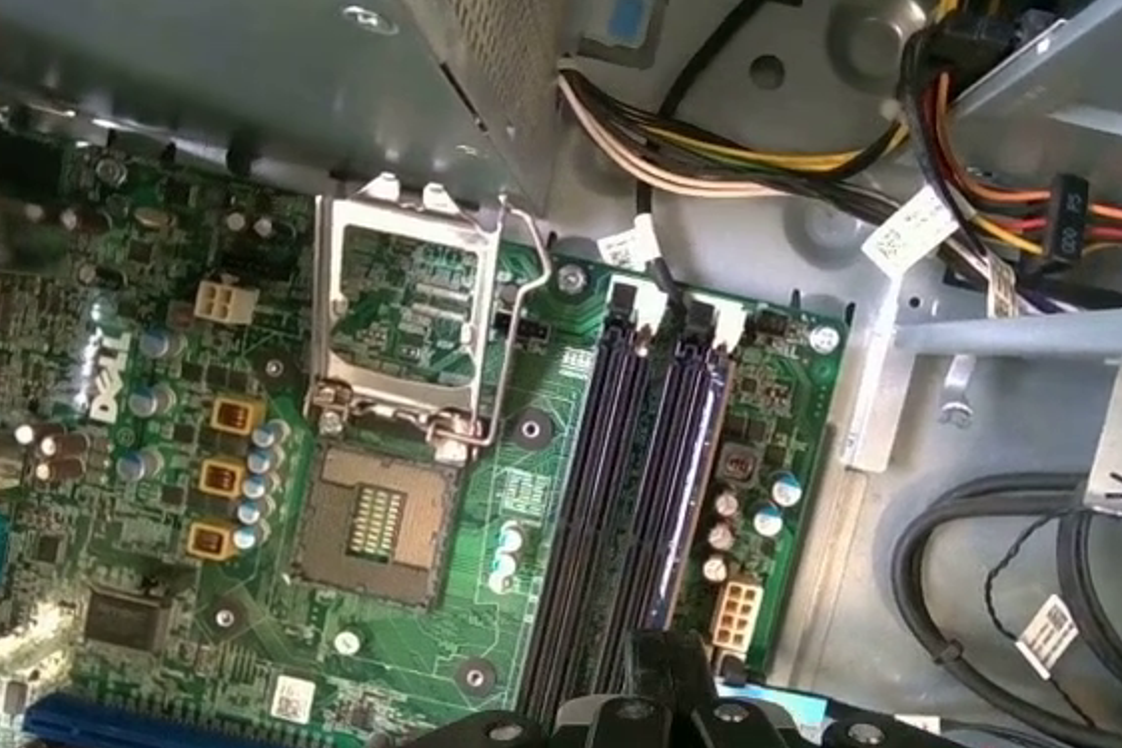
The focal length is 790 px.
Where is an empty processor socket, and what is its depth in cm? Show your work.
Location: (378, 513)
Edge pixels: (306, 510), (447, 540)
Size in the image = √((447 − 306)² + (540 − 510)²) = 144 px
True size ≈ 4.1 cm
Distance from the camera = focal length × true size / size in the image = 790 × 4.1 / 144 = 22.5 cm
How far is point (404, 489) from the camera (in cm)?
22.2
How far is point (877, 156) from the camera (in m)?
0.21
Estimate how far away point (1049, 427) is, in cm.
23.4
